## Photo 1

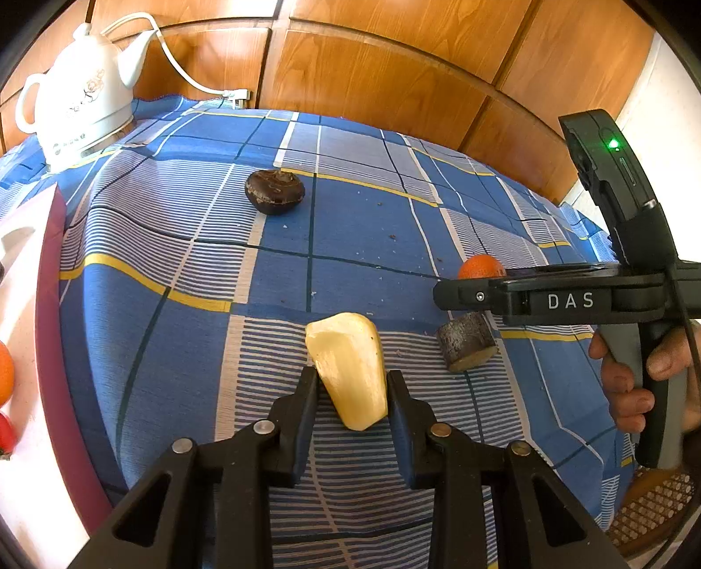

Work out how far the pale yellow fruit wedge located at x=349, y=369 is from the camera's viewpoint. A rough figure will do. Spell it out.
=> Ten centimetres
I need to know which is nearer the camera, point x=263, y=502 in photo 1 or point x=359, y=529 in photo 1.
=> Point x=263, y=502 in photo 1
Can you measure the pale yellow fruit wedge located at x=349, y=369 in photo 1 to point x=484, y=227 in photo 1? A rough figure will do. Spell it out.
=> Twenty-five centimetres
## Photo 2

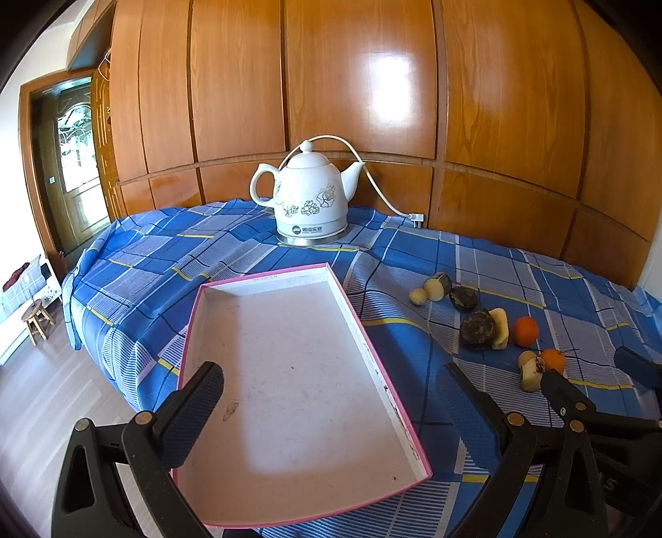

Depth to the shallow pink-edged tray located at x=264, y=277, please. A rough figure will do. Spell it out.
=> Thirty-five centimetres
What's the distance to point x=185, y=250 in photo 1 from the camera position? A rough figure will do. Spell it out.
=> Fourteen centimetres
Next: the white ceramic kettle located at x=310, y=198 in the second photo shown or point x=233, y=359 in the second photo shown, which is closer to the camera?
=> Point x=233, y=359 in the second photo shown
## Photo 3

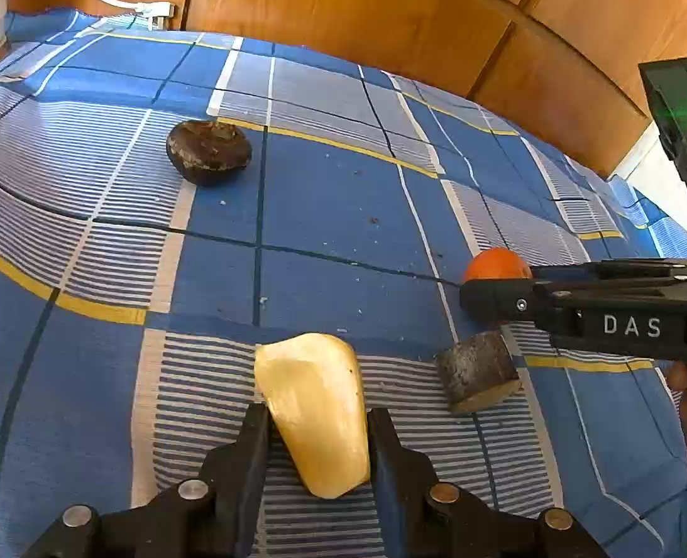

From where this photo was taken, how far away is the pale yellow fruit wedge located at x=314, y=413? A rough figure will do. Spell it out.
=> Ten centimetres
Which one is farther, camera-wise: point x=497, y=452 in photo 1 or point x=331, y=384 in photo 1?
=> Point x=331, y=384 in photo 1
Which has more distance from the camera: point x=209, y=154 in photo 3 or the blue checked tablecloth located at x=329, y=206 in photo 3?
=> The blue checked tablecloth located at x=329, y=206 in photo 3
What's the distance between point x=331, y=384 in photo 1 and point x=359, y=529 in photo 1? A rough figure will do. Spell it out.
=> Six centimetres
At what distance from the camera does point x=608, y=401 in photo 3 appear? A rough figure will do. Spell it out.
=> Nineteen centimetres
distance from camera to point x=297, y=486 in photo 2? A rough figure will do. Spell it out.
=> Fifteen centimetres
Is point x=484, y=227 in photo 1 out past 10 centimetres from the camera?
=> Yes
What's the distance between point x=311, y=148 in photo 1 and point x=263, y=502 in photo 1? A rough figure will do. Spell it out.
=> Thirty-one centimetres
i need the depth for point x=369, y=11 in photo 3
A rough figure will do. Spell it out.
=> Thirty-eight centimetres
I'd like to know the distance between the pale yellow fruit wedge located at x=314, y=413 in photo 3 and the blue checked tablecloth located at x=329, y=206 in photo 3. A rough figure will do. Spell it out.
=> Thirteen centimetres
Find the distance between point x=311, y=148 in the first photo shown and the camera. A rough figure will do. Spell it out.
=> Twenty-eight centimetres
